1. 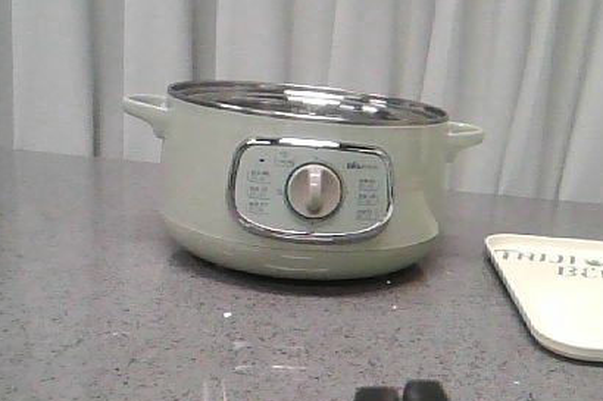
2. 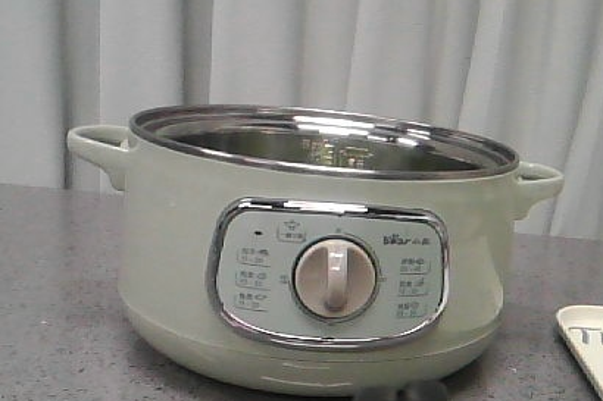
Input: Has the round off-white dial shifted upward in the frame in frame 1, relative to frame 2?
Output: Yes
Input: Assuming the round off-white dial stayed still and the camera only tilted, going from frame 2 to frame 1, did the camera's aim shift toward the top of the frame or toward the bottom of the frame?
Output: Toward the bottom of the frame
